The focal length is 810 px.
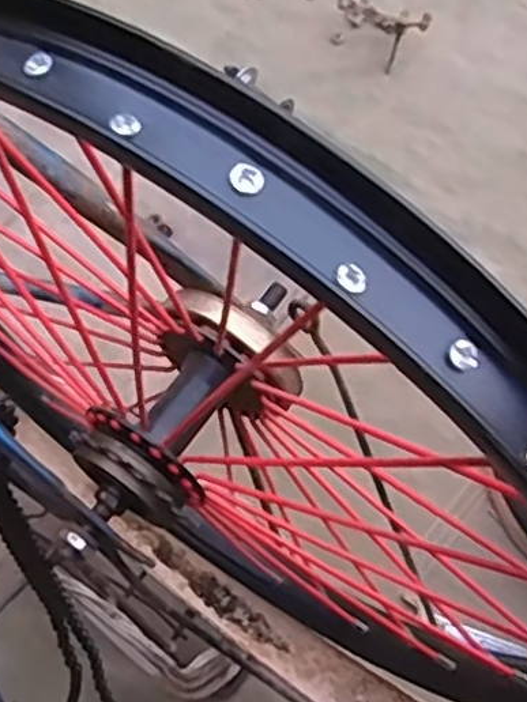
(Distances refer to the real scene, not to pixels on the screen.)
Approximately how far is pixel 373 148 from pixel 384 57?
0.400 ft

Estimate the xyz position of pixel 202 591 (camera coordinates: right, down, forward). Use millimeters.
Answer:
(-54, 208, 694)

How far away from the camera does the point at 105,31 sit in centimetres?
20.6

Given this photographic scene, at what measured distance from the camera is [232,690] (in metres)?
0.71

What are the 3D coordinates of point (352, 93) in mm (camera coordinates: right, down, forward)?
(103, -310, 1016)

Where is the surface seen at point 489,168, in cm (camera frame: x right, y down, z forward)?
(25.3, -20.7, 97.2)

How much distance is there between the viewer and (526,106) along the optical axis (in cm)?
101.7

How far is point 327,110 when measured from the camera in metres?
1.01

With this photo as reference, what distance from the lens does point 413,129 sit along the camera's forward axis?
38.85 inches

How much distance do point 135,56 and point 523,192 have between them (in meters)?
0.83

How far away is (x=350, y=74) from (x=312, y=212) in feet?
2.92

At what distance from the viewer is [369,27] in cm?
104.8

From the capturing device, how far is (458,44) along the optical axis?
1.06 meters

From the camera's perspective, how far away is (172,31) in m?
1.13

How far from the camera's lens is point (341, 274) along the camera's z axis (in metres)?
0.20
